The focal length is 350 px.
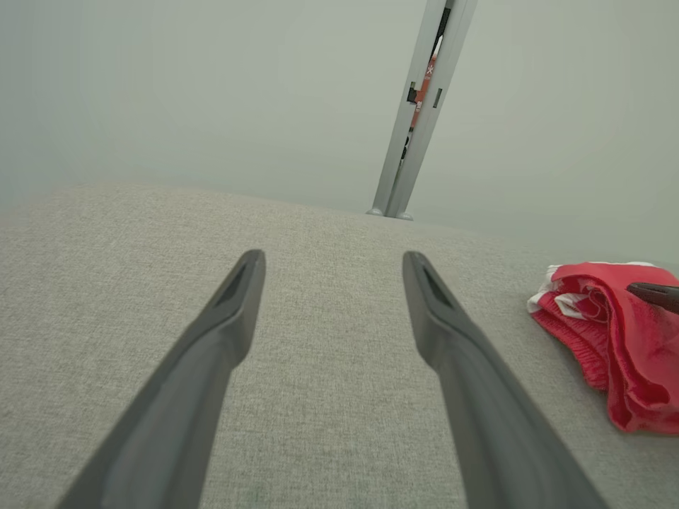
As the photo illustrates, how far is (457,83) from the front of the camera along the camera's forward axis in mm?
631

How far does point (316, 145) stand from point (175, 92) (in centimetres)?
27.7

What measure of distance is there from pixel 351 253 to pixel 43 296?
0.249 metres

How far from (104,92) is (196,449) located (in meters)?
0.753

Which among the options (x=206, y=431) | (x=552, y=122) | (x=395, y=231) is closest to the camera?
(x=206, y=431)

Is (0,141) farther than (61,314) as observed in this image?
Yes

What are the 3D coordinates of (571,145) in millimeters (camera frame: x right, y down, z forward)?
(472, -222, 709)

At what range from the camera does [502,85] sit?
2.091 feet

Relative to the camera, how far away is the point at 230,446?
0.576ft

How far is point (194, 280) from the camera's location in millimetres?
266

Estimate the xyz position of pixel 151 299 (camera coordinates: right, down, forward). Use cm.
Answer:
(-13.5, 3.2, 24.3)

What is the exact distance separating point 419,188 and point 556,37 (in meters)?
0.351

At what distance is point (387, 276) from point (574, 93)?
61.5cm

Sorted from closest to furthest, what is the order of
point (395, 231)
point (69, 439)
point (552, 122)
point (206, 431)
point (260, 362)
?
point (206, 431)
point (69, 439)
point (260, 362)
point (395, 231)
point (552, 122)

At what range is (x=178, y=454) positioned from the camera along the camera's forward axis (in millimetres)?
56

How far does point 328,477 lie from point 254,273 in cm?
13.6

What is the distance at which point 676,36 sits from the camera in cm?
60.3

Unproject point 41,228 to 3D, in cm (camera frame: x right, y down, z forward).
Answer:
(-27.0, -2.3, 29.2)

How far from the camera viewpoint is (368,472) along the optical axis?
7.09 inches

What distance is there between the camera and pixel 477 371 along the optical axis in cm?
7.0

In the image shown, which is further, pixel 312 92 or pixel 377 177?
pixel 377 177

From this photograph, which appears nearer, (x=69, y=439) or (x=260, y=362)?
(x=69, y=439)

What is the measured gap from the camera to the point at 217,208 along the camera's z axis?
1.234 feet
